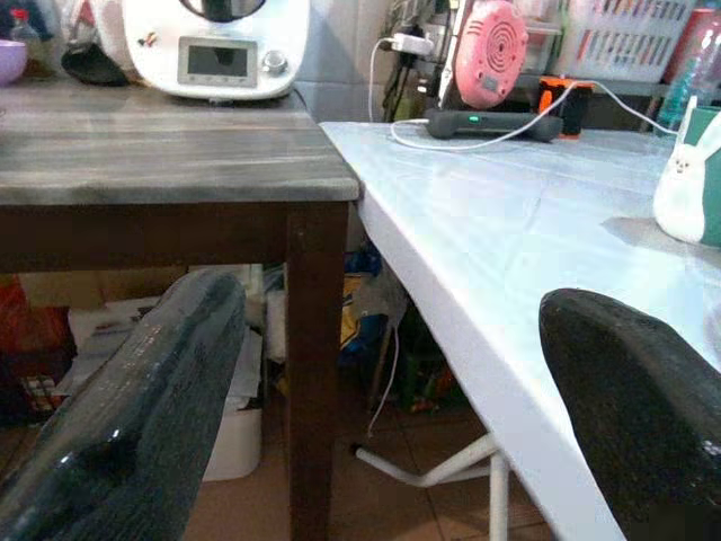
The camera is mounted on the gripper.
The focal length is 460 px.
Q: Can you tell how far the surface at column 128, row 356 is from the camera? Give it in centimeters. A rough figure will do. Answer in a sentence.
A: The estimated depth of the surface at column 128, row 356 from the camera is 7 centimeters.
Q: Along the viewing direction, how far away is the surface at column 653, row 81? Give it in centimeters. A rough figure will do. Answer in a sentence.
A: The surface at column 653, row 81 appears at a camera distance of 83 centimeters.
Q: Depth check: is the surface at column 202, row 405 in front of the surface at column 508, row 161 from the camera's point of view?
A: yes
Q: Give me the range from the camera to the surface at column 399, row 77. Give it in centimeters. A rough figure will do. Answer in a sentence.
A: From the viewpoint of this photo, the surface at column 399, row 77 is 93 centimeters away.
Q: Tell me how far into the scene the surface at column 329, row 302 sits, measured from the camera. Give it in centimeters. A rough figure will do. Answer in a sentence.
A: From the viewpoint of this photo, the surface at column 329, row 302 is 50 centimeters away.
